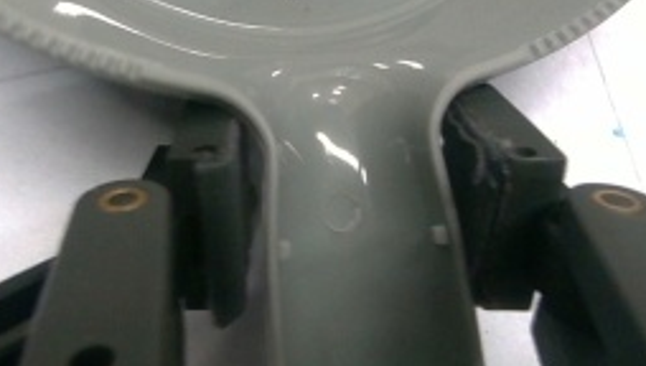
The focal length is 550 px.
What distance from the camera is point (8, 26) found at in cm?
7.7

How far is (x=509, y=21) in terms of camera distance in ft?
0.34

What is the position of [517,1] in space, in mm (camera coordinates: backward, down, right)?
(-108, -36, 38)

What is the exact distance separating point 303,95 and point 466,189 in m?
0.03

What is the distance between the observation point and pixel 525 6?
0.350 ft

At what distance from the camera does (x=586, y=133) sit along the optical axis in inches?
4.83

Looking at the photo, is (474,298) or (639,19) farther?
(639,19)

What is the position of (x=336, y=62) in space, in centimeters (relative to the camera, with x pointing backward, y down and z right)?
(-10.1, -2.2, 0.2)

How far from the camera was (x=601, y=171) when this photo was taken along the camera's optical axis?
0.401ft

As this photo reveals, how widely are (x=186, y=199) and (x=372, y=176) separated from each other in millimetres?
31

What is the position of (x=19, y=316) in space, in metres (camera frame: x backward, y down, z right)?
(-0.067, 0.016, -0.037)

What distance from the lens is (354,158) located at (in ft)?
0.30

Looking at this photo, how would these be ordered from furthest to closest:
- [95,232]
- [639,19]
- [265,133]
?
[639,19] > [265,133] > [95,232]

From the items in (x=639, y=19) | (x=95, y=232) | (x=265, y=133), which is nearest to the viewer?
(x=95, y=232)

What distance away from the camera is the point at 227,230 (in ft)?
0.25

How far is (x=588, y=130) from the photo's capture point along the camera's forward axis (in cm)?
12.3

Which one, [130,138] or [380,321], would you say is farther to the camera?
[130,138]

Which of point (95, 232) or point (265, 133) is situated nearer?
point (95, 232)

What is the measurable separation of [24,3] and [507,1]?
8.7 centimetres

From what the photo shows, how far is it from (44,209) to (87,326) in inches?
2.27

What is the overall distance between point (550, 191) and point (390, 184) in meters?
0.02

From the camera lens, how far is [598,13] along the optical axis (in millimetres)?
97
